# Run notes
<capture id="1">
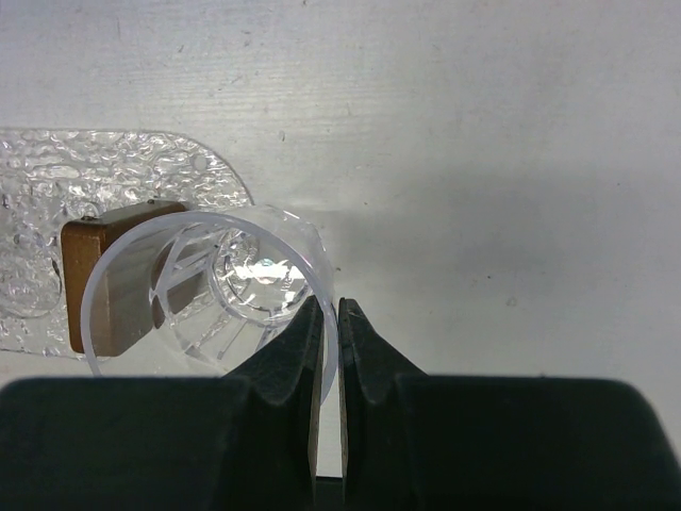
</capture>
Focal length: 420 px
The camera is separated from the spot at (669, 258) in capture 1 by 9 inches.
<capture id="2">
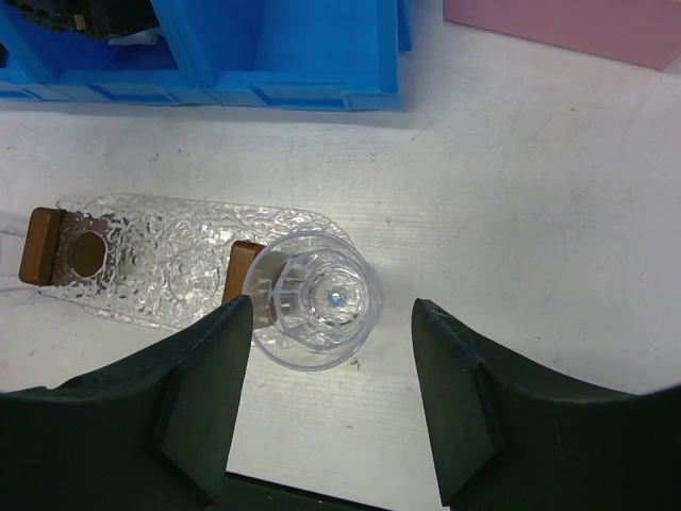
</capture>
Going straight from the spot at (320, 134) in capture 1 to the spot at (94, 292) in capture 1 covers 5 inches.
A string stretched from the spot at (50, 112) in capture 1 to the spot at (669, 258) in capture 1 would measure 14 inches.
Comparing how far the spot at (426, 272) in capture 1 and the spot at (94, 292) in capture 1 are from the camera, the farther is the spot at (426, 272) in capture 1.
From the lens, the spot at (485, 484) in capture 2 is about 3 inches away.
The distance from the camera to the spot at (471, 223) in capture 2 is 13 inches.
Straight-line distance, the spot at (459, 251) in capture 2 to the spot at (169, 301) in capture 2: 10 inches.
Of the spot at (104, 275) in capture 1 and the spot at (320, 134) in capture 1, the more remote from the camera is the spot at (320, 134) in capture 1.
